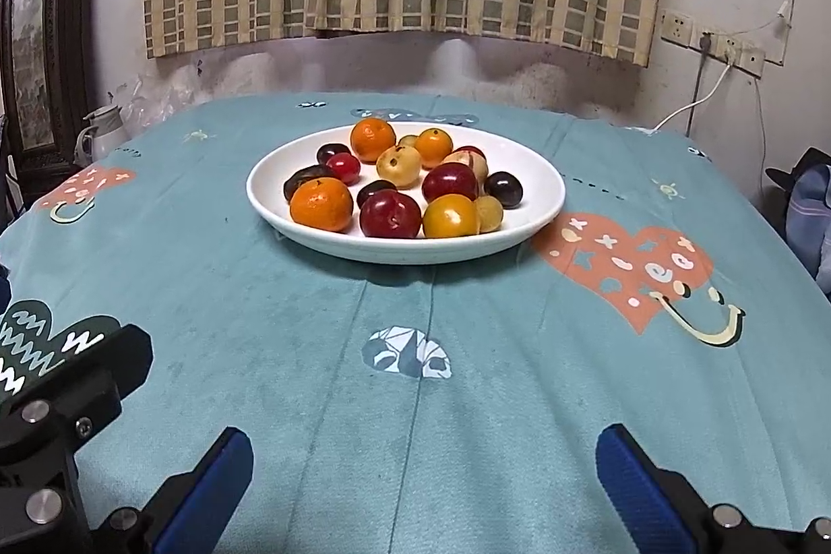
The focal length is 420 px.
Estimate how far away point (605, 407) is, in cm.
18.8
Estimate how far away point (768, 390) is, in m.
0.189
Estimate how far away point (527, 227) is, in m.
0.252
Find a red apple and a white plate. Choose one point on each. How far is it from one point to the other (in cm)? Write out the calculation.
Red apple: at (389, 213), depth ≈ 25.0 cm
White plate: at (542, 187), depth ≈ 32.9 cm
Offset in the image plane ≈ 12.9 cm
Depth offset = 32.9 - 25.0 = 7.9 cm
Total distance = sqrt(offset in the image plane^2 + depth offset^2) = sqrt(12.9^2 + 7.9^2) = 15.1 cm
